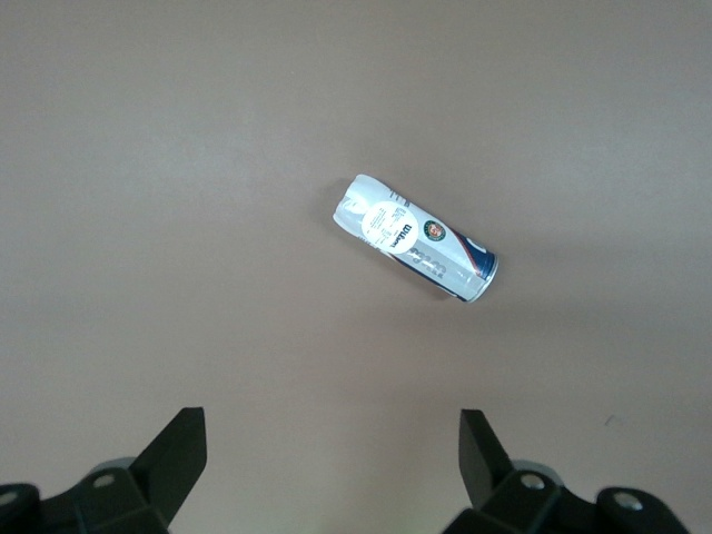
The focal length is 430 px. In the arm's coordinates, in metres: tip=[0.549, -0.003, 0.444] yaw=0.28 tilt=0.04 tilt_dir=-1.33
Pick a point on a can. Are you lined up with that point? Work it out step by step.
Can: at (372, 211)
Spot straight below the gripper: (353, 275)
Error right in the image ~ 0.027 m
Error up in the image ~ 0.088 m
Image right, in the arm's axes = (cos(yaw), sin(yaw)) = (cos(0.28), sin(0.28)) = (0.961, 0.276)
Image up, in the arm's axes = (-sin(yaw), cos(yaw)) = (-0.276, 0.961)
Move = error right * image right + error up * image up = 0.027 * (0.961, 0.276) + 0.088 * (-0.276, 0.961) = (0.002, 0.092) m
New position = tip + move = (0.549, -0.003) + (0.002, 0.092) = (0.551, 0.089) m
Distance to move = sqrt(0.002**2 + 0.092**2) = 0.092 m
Lined up (within 0.02 m)? 0.092 >= 0.02, so no
